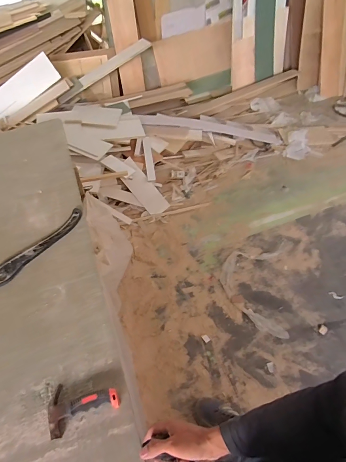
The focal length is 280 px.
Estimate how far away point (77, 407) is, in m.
0.621
